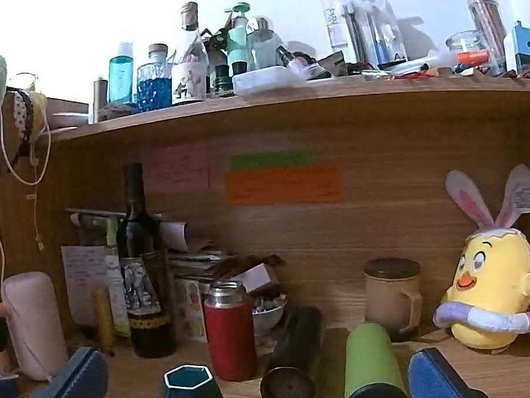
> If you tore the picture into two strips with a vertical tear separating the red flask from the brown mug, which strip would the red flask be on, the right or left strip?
left
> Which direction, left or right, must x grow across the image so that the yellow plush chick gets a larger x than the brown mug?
right
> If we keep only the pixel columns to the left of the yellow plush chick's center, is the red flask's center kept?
yes
